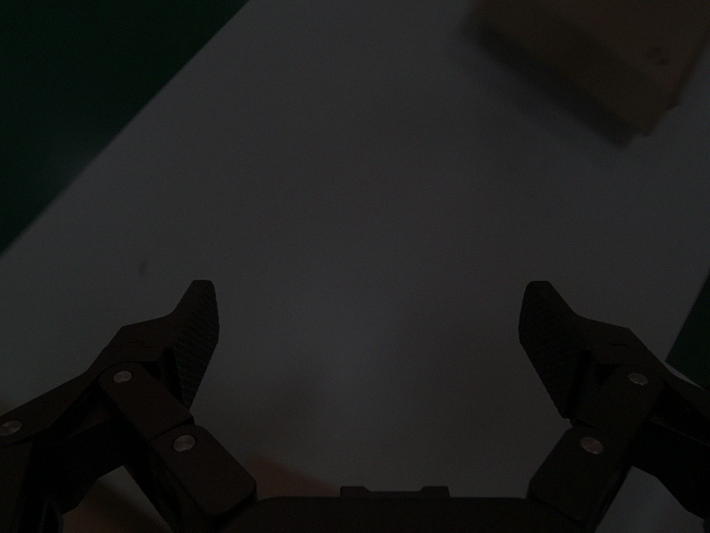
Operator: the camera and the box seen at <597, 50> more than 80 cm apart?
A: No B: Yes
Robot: A
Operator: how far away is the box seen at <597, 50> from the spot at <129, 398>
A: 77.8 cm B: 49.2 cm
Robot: B
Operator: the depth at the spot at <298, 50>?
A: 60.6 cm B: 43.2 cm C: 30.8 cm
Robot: B
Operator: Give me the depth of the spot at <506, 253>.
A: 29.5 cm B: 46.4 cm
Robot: B
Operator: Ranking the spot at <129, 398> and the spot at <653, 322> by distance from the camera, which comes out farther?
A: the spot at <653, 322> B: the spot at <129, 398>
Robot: A
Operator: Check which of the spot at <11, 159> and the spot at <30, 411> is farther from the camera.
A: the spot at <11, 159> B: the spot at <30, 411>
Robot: A
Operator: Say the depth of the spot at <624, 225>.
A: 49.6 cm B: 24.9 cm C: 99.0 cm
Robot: A
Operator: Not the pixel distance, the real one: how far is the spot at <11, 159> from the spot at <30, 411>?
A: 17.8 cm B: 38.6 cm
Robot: B
